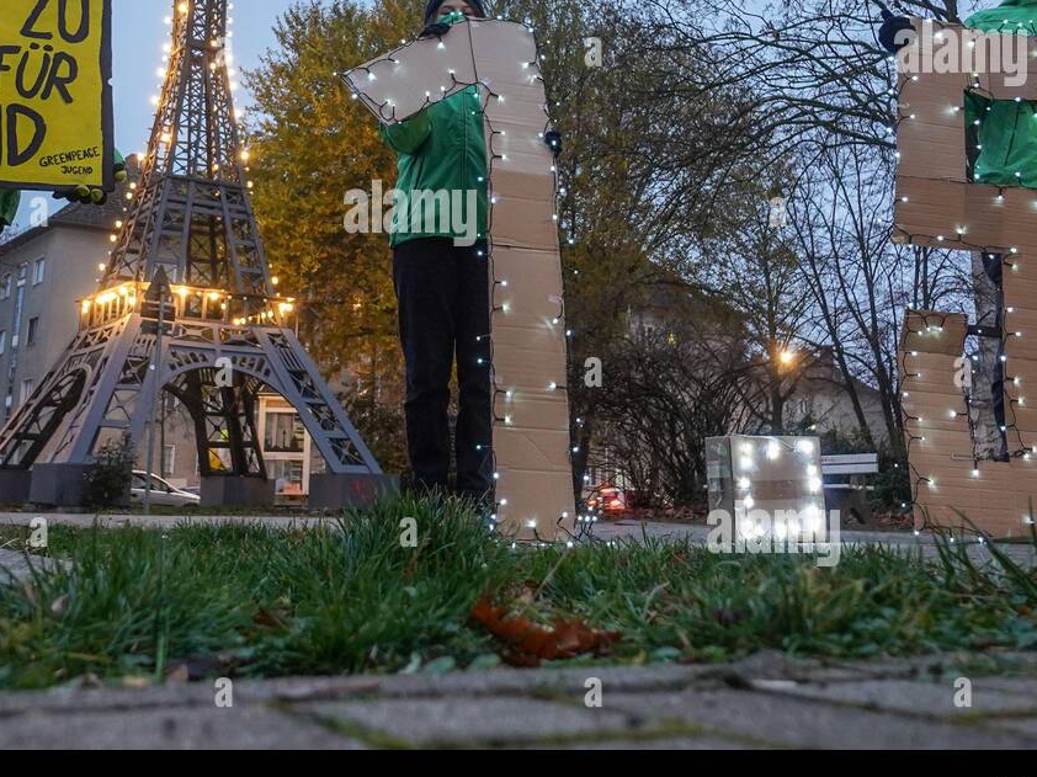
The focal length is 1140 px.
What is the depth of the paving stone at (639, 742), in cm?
110.2
